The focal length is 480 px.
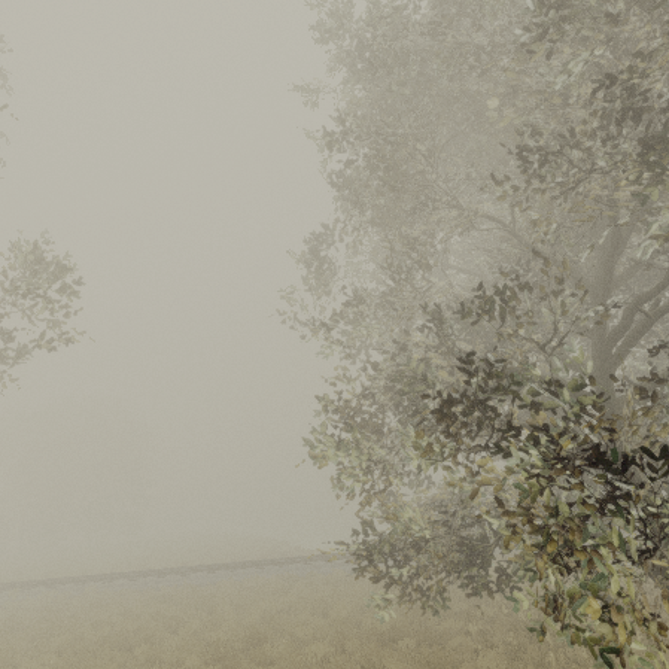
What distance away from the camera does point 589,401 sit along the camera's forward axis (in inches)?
218

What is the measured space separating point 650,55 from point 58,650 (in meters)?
18.1

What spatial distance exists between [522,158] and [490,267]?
737 cm

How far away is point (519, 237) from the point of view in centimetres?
1079

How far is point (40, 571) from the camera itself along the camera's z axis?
31.3 m

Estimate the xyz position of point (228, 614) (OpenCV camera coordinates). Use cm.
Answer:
(-342, 891, 1534)

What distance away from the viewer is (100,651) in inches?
466

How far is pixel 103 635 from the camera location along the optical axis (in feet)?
43.4

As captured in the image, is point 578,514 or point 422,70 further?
point 422,70

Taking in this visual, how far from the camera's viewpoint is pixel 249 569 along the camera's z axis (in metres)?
24.2

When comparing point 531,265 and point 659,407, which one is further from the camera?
point 531,265

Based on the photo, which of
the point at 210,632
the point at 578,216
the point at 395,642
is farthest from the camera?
the point at 210,632

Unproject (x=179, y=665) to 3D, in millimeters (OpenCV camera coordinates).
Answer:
(-3738, 7887, 11472)

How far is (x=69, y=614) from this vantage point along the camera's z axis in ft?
55.9

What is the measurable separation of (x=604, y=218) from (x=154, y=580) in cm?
2395

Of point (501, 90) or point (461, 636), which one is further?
point (461, 636)

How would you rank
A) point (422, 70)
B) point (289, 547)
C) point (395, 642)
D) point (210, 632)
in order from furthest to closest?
1. point (289, 547)
2. point (210, 632)
3. point (395, 642)
4. point (422, 70)
